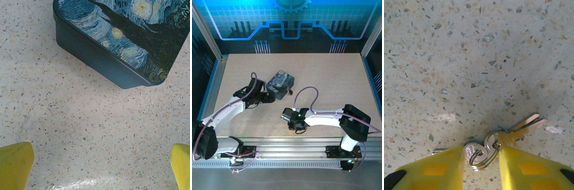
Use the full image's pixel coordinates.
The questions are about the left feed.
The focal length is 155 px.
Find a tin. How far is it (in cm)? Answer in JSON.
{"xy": [103, 55], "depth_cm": 15.2}
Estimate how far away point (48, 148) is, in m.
0.19
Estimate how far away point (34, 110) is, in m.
0.19
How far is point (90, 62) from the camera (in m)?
0.19
